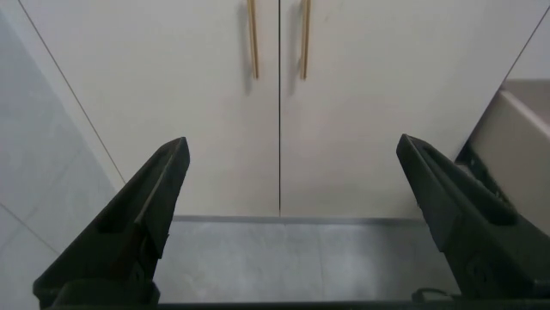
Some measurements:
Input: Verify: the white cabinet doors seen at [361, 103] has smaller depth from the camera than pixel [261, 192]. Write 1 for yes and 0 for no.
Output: 1
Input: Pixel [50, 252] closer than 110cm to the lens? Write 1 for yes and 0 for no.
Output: 1
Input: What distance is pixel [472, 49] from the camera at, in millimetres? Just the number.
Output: 467
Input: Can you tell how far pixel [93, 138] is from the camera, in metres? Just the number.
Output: 0.605
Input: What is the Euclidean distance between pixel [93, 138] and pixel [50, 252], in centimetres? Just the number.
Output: 23.8
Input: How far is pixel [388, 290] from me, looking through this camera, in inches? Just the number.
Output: 31.5
